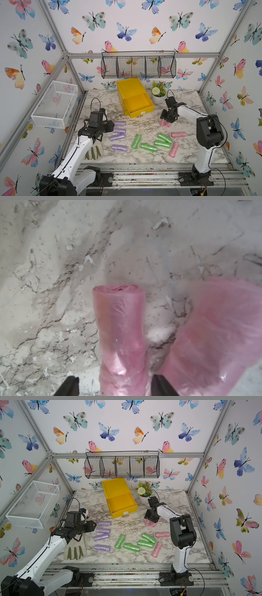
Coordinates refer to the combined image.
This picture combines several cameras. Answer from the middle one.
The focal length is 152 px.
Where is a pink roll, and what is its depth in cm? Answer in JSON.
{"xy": [120, 348], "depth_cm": 10.7}
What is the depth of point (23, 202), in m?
0.134
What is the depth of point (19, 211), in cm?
13.7
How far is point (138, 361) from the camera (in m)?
0.113
